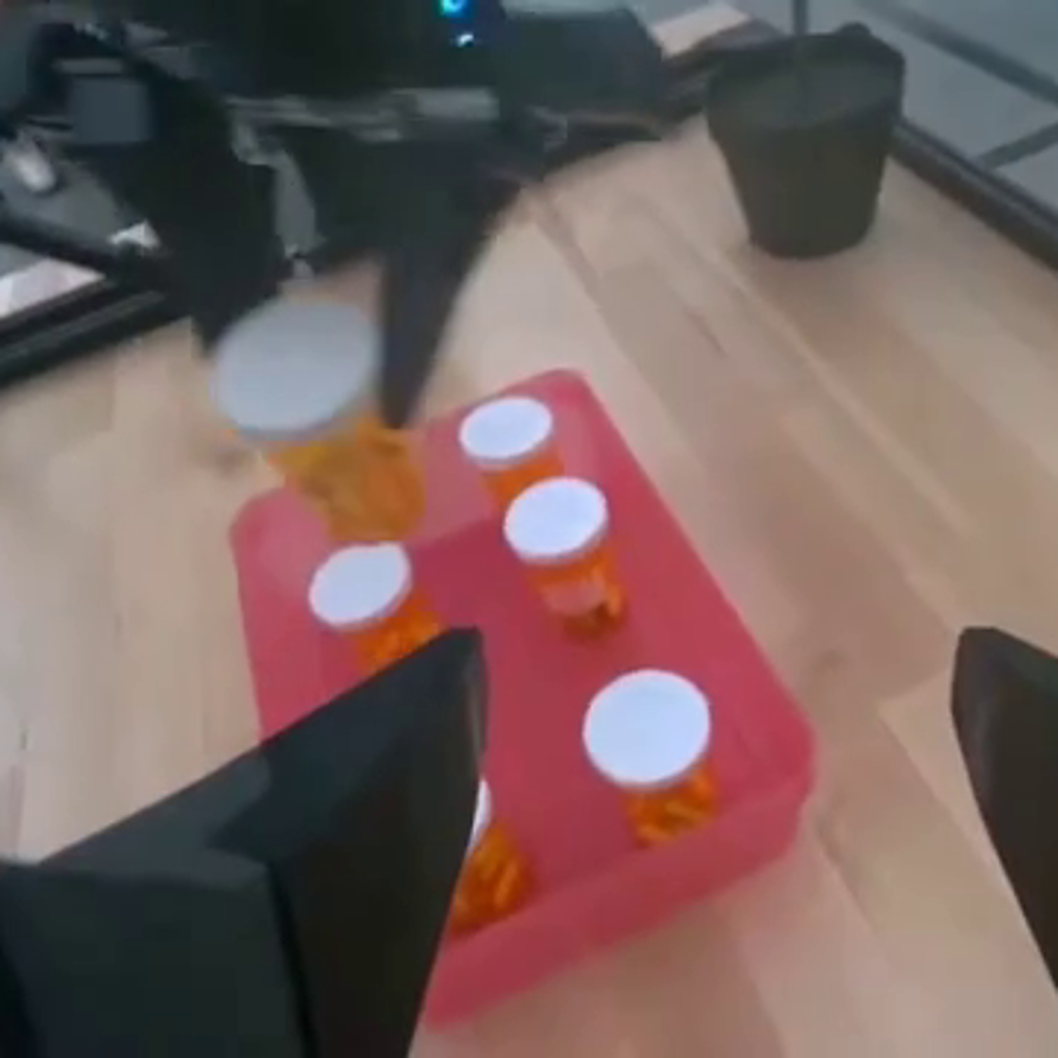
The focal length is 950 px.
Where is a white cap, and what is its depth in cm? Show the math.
Location: (650, 715)
Edges: (583, 730), (709, 730)
Size in the image = 709 - 583 = 126 px
Physical size ≈ 4.6 cm
Depth = focal length * physical size / size in the image = 950 * 4.6 / 126 = 34.7 cm
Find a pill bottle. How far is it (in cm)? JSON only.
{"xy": [298, 354], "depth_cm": 24.7}
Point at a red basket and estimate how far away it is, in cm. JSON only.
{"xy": [609, 883], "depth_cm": 31.4}
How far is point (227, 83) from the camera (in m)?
0.24
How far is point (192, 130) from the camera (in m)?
0.24
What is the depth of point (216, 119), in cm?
24.5
